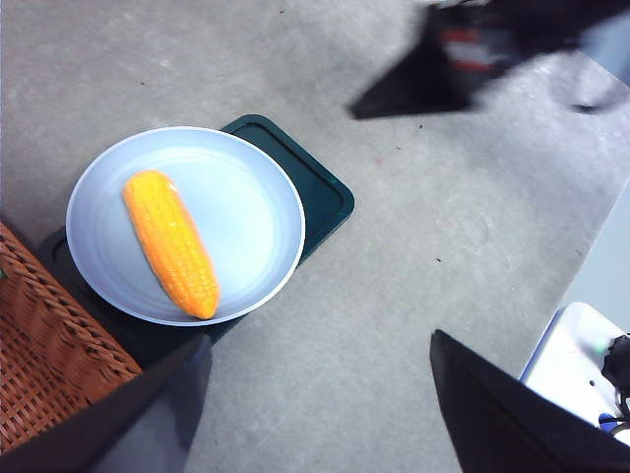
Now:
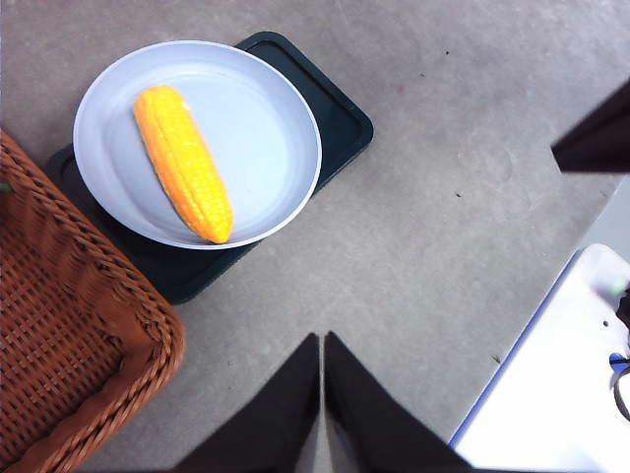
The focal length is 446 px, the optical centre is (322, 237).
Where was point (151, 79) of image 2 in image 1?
[142, 163]
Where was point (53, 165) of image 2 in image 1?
[46, 248]
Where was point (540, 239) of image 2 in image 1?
[521, 300]
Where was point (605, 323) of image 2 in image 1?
[592, 383]
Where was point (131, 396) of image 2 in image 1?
out of view
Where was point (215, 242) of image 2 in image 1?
[200, 318]
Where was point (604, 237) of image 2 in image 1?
[583, 296]
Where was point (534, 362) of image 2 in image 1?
hidden
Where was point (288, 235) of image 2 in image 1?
[275, 306]
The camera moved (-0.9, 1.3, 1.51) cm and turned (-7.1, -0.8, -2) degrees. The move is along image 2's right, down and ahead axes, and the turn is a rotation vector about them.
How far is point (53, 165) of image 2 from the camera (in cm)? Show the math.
In image 1: (46, 248)
Lens distortion: small
Without the rotation = (46, 248) rotated by (7.1, 0.8, 2) degrees = (54, 183)
Disparity in y = 183 - 165 = 18 px
Pixels from centre = 183 - 237 = -54 px
Depth = (focal length · move down - pixels from centre · move ahead) / disparity = (446 · 1.3 - (-54) · 1.51) / 18 = (579.8 - (-81.54)) / 18 = 661.34 / 18 = 36.7 cm
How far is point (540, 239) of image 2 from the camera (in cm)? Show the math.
In image 1: (521, 300)
Lens distortion: small
Without the rotation = (521, 300) rotated by (7.1, 0.8, 2) degrees = (525, 252)
Disparity in x = 525 - 540 = -15 px
Pixels from centre = 525 - 322 = 203 px
Depth = (focal length · move right - pixels from centre · move ahead) / disparity = (446 · (-0.9) - 203 · 1.51) / (-15) = (-401.4 - 306.53) / (-15) = -707.93 / (-15) = 47.2 cm
